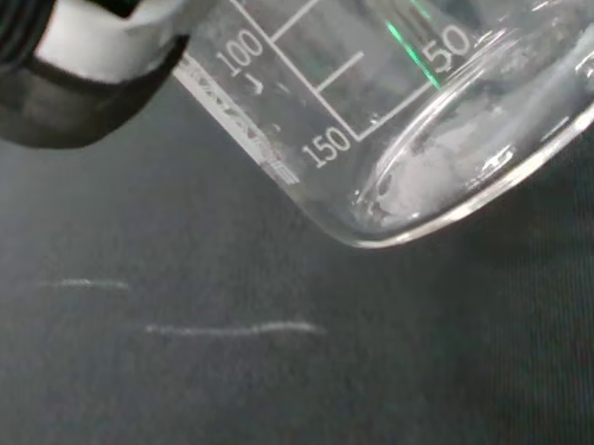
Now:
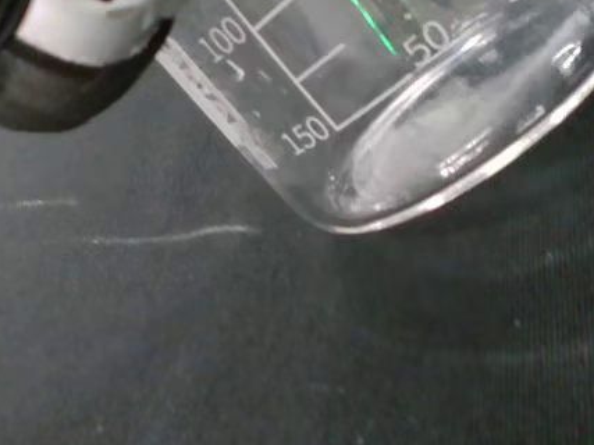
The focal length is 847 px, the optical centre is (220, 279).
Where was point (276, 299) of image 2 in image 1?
[352, 408]
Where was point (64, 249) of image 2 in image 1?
[117, 335]
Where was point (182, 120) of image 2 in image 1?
[234, 204]
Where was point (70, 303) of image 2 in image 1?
[127, 395]
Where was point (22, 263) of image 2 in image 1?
[73, 346]
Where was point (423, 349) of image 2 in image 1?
out of view
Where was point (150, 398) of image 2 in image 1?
out of view
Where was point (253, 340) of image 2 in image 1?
out of view
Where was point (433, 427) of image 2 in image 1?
out of view
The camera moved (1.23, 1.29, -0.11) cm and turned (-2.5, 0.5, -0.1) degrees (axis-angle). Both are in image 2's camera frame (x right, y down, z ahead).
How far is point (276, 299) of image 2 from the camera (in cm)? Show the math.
Match in image 1: (352, 408)
Lens distortion: small
With the camera's turn undone = (352, 408) rotated by (2.5, -0.5, 0.1) degrees = (344, 370)
Shift in y = 370 - 299 = 71 px
Pixels from centre = 370 - 279 = 91 px
Depth = (focal length * move down - pixels from centre * move ahead) / shift = (847 * 1.29 - 91 * (-0.11)) / 71 = (1092.63 - (-10.01)) / 71 = 1102.64 / 71 = 15.5 cm
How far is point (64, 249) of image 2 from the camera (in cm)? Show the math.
Match in image 1: (117, 335)
Lens distortion: small
With the camera's turn undone = (117, 335) rotated by (2.5, -0.5, 0.1) degrees = (110, 298)
Shift in y = 298 - 249 = 49 px
Pixels from centre = 298 - 279 = 19 px
Depth = (focal length * move down - pixels from centre * move ahead) / shift = (847 * 1.29 - 19 * (-0.11)) / 49 = (1092.63 - (-2.09)) / 49 = 1094.72 / 49 = 22.3 cm
